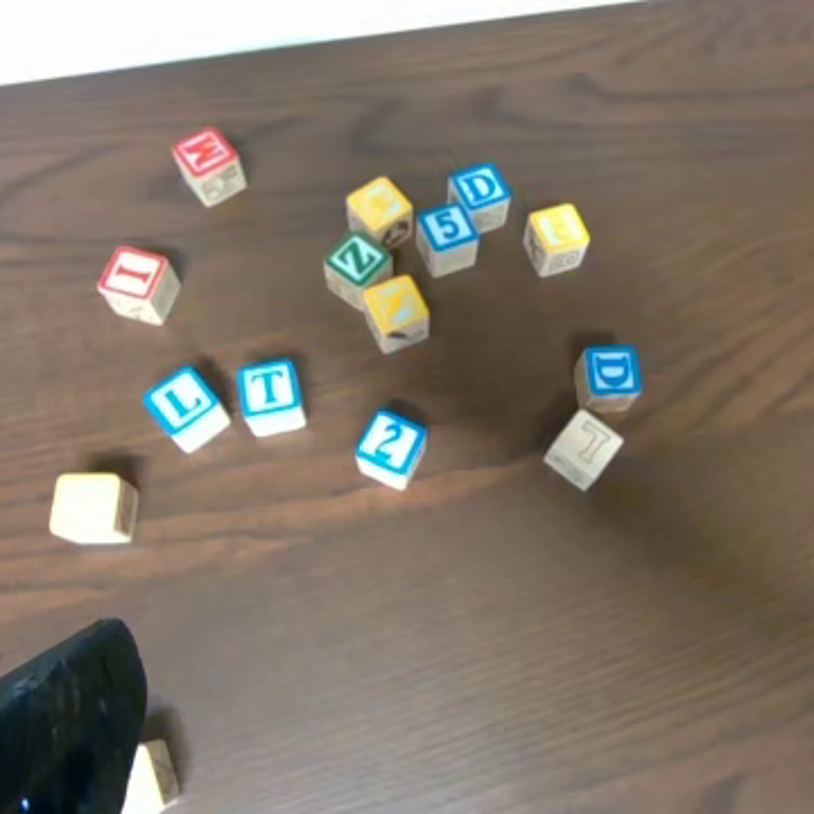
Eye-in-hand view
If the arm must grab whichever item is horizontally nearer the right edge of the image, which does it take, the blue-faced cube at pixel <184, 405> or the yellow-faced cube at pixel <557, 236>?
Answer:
the yellow-faced cube
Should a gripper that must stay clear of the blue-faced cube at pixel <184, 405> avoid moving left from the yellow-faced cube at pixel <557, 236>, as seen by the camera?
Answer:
yes
